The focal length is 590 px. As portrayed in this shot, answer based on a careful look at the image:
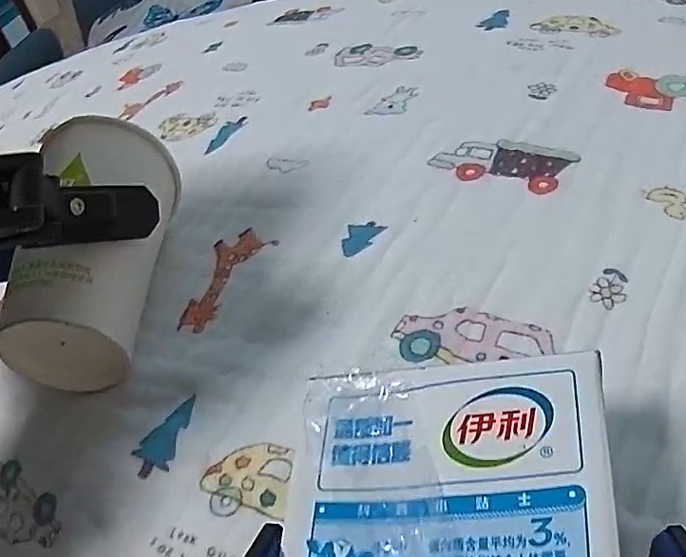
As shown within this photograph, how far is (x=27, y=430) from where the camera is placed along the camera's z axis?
21.2 cm

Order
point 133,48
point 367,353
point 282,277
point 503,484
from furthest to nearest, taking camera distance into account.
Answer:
1. point 133,48
2. point 282,277
3. point 367,353
4. point 503,484

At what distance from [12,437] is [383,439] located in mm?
185

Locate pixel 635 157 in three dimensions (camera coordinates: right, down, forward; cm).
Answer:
(11.0, -5.1, 20.5)

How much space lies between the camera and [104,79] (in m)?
0.469

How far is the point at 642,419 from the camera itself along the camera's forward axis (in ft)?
0.443

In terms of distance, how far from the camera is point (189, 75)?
1.290ft

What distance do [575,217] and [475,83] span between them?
110mm

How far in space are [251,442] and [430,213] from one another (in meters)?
0.104

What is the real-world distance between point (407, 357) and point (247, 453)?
57 millimetres

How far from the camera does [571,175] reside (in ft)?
0.684

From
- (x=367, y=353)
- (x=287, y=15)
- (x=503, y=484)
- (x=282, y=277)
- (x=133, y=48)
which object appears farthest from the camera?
(x=133, y=48)

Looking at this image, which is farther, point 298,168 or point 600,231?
point 298,168

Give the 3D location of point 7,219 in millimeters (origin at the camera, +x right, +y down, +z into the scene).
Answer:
(-93, -20, 141)

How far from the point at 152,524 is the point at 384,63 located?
25.6 cm

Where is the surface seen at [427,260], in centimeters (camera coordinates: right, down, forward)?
(2.8, -0.6, 19.9)

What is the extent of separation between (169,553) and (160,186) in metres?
0.135

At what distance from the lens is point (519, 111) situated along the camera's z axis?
0.246 metres

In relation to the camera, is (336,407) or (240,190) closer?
(336,407)

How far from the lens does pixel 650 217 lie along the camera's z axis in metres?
0.182

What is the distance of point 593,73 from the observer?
25.5 cm

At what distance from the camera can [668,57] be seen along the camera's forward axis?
250mm

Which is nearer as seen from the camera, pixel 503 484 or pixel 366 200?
pixel 503 484
